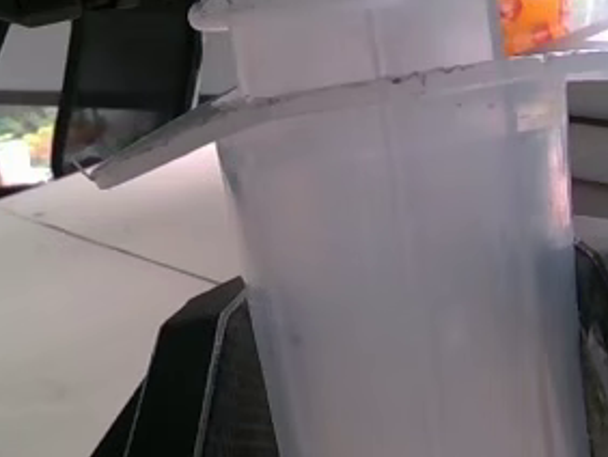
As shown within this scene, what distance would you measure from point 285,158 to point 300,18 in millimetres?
13

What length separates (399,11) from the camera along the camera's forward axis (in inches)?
2.98

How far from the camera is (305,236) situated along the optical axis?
80 millimetres

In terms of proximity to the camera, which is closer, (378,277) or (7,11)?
(378,277)

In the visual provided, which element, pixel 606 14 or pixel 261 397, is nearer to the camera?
pixel 261 397

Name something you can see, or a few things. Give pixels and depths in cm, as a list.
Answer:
- barrel (406, 315): 8.0 cm

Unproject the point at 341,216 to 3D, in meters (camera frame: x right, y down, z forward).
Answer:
(0.004, -0.001, 0.078)

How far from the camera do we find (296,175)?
78 mm

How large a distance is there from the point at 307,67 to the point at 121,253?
0.47 m

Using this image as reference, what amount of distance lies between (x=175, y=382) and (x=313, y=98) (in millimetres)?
28

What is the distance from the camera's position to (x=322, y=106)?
75 millimetres

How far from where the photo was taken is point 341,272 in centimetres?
8.0

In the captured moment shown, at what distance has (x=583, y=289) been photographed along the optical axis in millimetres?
86

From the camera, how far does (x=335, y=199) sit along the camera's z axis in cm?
7.8

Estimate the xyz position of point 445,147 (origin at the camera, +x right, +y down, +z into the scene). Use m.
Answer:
(0.013, -0.007, 0.076)

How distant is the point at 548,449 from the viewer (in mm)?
85
